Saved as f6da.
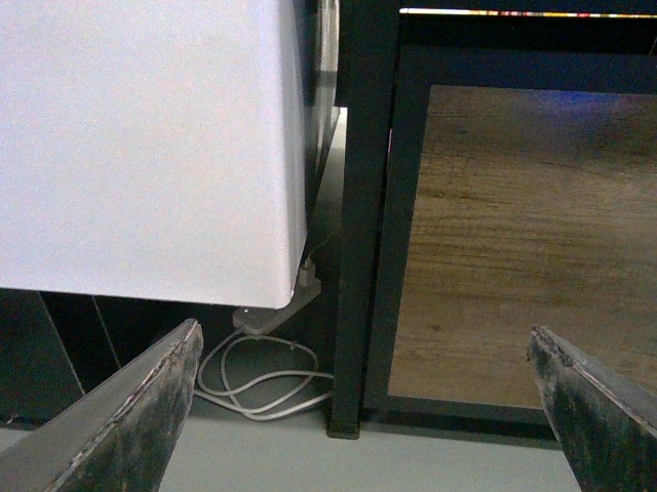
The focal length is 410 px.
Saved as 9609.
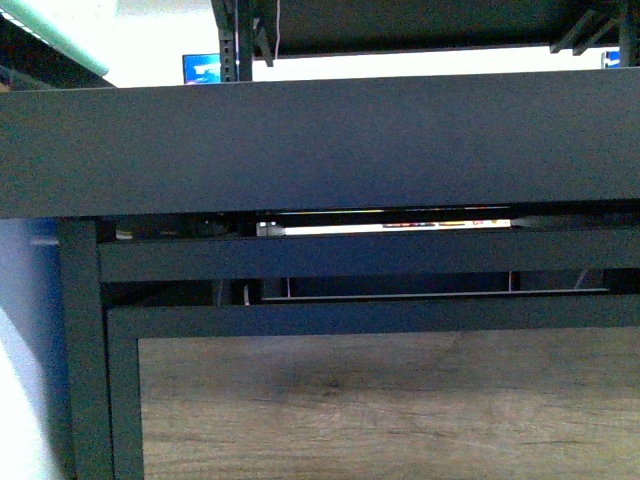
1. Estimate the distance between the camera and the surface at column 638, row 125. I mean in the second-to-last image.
Looking through the camera, the surface at column 638, row 125 is about 36.8 cm away.
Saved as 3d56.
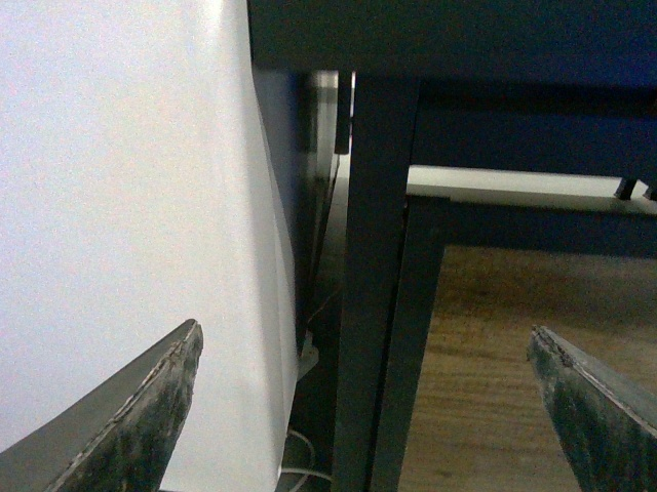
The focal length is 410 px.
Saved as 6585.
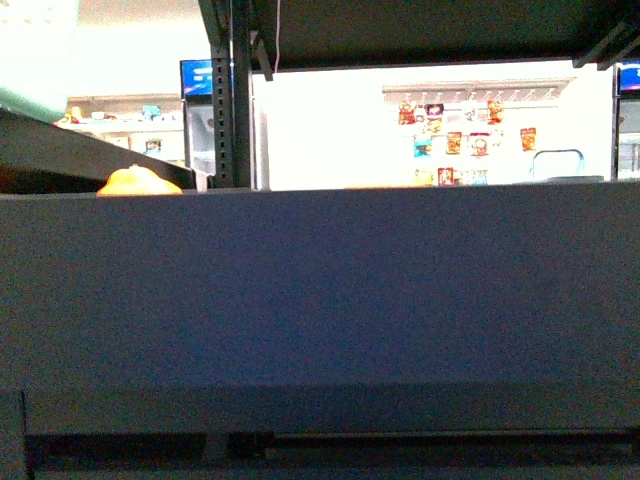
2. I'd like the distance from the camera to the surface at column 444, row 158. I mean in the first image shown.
The camera sees the surface at column 444, row 158 at a depth of 40.1 cm.
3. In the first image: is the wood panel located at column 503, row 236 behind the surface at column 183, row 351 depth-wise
yes
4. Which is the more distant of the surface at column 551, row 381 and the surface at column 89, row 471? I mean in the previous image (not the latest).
In terms of distance to the camera, between the surface at column 551, row 381 and the surface at column 89, row 471 the larger belongs to the surface at column 551, row 381.
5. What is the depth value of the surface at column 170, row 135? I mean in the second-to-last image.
The camera's distance to the surface at column 170, row 135 comes out to 20.6 cm.
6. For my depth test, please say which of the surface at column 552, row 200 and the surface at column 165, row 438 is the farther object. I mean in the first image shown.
Ranking the surface at column 552, row 200 and the surface at column 165, row 438 by depth, the farther comes out as the surface at column 552, row 200.
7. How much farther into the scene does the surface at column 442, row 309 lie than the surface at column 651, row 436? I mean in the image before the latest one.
Depth-wise, the surface at column 442, row 309 exceeds the surface at column 651, row 436 by 27.9 cm.
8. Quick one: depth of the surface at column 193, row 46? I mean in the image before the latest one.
The surface at column 193, row 46 is at a depth of 18.2 cm.
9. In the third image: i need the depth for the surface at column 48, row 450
The camera sees the surface at column 48, row 450 at a depth of 6.0 cm.
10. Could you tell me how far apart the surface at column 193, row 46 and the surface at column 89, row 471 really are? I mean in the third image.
The estimated distance from the surface at column 89, row 471 to the surface at column 193, row 46 is 17.5 cm.
